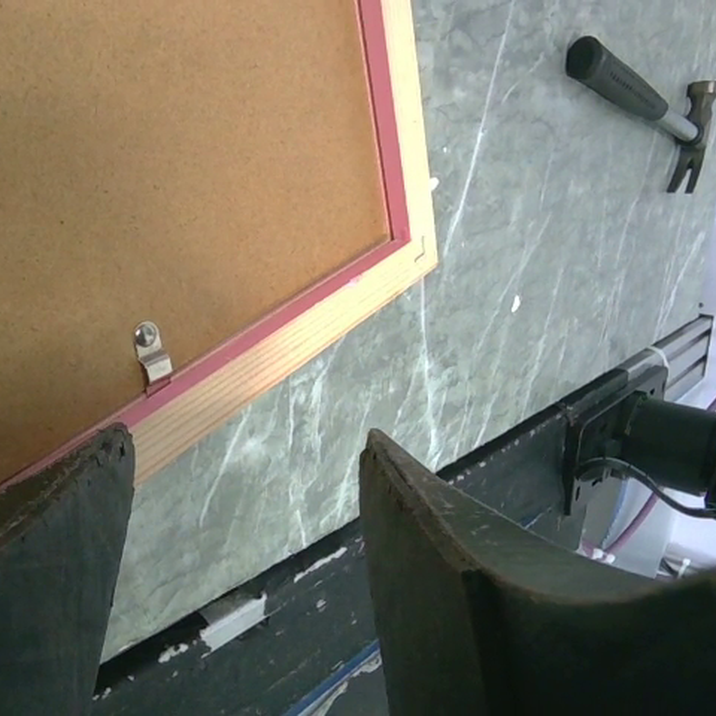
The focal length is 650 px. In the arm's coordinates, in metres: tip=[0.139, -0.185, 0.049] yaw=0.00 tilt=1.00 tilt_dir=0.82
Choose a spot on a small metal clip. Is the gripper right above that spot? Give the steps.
Small metal clip: pixel (148, 342)
Where the gripper would land: (177, 414)
Error right in the image ≈ -0.003 m
Error up in the image ≈ 0.018 m
Image right, in the arm's axes = (cos(yaw), sin(yaw)) = (cos(0.00), sin(0.00)) = (1.000, 0.000)
Image up, in the arm's axes = (-sin(yaw), cos(yaw)) = (0.000, 1.000)
Move = error right · image right + error up · image up = -0.003 · (1.000, 0.000) + 0.018 · (0.000, 1.000) = (-0.003, 0.018) m
Goal = tip + move = (0.139, -0.185) + (-0.003, 0.018) = (0.136, -0.167) m
Length of the move = √((-0.003)² + 0.018²) = 0.018 m
Lined up (within 0.02 m)? 0.018 < 0.02, so yes
